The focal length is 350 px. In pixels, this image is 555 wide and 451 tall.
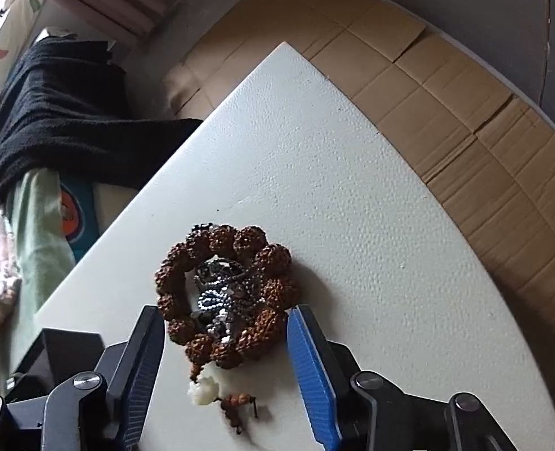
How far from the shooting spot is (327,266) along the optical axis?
6.78 inches

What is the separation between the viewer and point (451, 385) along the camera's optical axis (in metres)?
0.123

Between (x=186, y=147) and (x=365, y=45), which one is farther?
(x=365, y=45)

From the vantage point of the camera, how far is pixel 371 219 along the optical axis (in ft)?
0.537

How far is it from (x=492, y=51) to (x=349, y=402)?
66.0 cm

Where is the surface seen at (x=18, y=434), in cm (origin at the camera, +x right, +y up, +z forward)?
(-5.8, -5.0, 5.3)

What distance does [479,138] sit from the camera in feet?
1.725

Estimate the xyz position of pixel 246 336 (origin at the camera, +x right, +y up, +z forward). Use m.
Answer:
(-0.015, -0.056, 0.170)

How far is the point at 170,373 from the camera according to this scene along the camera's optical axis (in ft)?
0.696

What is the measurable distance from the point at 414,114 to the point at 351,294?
1.823ft

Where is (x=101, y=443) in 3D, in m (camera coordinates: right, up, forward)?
(-0.036, -0.048, 0.058)

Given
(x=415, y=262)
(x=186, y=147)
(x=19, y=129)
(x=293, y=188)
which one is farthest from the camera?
(x=19, y=129)

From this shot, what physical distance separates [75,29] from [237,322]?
149.8 centimetres

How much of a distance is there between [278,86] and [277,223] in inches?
3.67

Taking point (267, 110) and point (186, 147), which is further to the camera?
point (186, 147)

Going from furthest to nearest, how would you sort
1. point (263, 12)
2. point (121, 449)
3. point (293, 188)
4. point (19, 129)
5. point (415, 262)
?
point (263, 12), point (19, 129), point (293, 188), point (415, 262), point (121, 449)

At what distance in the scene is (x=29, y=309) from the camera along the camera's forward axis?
15.40 inches

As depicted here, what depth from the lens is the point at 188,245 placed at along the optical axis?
0.653ft

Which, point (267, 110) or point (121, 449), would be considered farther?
point (267, 110)

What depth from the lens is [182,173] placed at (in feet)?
0.830

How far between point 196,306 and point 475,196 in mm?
505

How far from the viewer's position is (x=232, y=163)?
0.225m

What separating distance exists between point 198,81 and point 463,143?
0.798 m
